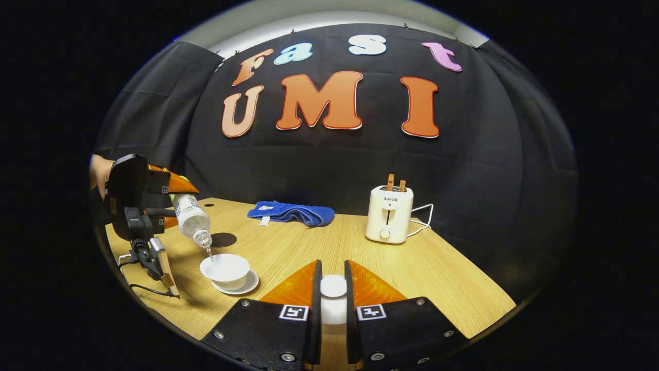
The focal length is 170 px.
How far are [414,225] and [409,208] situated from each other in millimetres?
203

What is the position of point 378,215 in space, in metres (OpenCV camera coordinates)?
(0.126, 0.076, 0.416)

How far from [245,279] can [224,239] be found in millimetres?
268

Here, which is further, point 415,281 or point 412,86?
point 412,86

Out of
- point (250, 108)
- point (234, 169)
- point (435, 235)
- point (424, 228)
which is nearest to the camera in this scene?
point (435, 235)

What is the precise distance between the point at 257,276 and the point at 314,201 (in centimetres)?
49.0

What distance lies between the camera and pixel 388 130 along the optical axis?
540 millimetres

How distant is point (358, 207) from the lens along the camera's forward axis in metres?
0.67

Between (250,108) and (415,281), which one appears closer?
(415,281)

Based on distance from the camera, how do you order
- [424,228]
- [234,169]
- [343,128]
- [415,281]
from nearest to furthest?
1. [415,281]
2. [424,228]
3. [343,128]
4. [234,169]

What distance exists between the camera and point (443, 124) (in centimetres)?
45.7

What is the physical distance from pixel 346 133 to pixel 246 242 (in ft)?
1.77

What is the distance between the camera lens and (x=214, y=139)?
75.8cm

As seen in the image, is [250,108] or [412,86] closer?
[412,86]

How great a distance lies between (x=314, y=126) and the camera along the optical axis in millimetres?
617

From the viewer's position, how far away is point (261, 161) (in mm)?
714

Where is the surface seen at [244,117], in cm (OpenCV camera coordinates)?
(-44.2, -41.9, 68.5)

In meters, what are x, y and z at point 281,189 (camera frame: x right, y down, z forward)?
(-0.225, -0.001, 0.728)

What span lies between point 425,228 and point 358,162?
374 millimetres

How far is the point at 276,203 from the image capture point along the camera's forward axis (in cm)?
74.7

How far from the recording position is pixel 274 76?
1.985ft

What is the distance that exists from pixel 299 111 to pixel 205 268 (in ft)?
2.25

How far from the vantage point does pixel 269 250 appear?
37.0 cm
